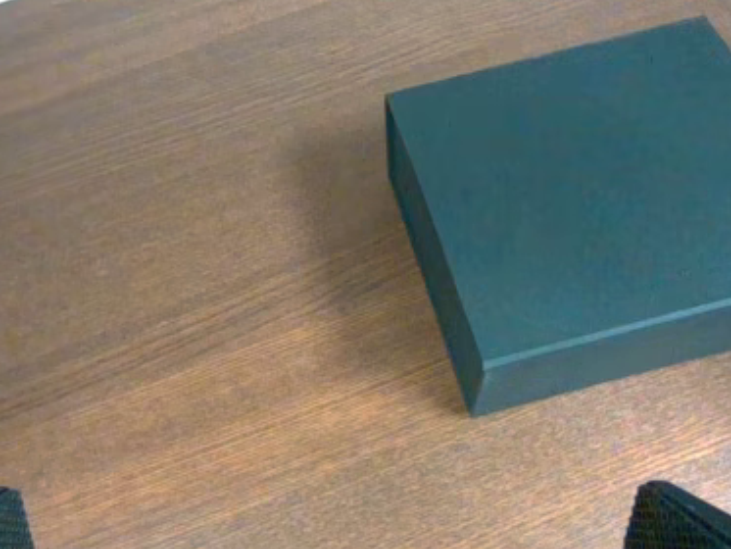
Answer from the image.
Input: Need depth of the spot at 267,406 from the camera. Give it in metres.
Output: Roughly 0.384 metres.
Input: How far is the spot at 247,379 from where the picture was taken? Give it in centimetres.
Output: Estimated at 39.3 centimetres.
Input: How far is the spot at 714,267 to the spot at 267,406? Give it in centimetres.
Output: Approximately 25.3 centimetres.
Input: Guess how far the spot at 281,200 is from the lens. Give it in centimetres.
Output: That's 45.6 centimetres.
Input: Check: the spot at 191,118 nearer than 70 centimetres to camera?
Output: yes
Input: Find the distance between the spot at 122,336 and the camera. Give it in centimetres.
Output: About 41.2 centimetres from the camera.
